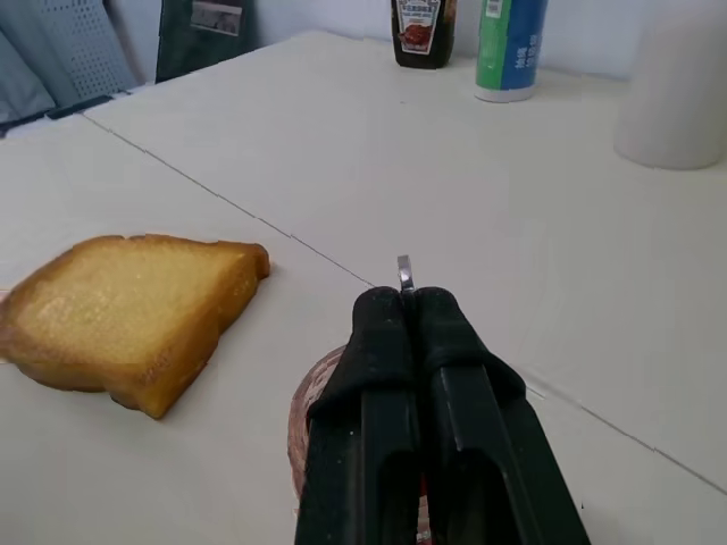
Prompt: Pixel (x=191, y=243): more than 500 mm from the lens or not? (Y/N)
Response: N.

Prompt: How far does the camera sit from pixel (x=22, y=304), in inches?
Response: 9.8 in.

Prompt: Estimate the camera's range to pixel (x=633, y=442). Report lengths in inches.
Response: 7.2 in.

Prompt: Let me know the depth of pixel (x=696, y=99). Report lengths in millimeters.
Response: 302 mm.

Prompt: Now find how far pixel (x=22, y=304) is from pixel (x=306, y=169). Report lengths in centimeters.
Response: 22.1 cm.

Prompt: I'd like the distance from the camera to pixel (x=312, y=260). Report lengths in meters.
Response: 0.288 m.

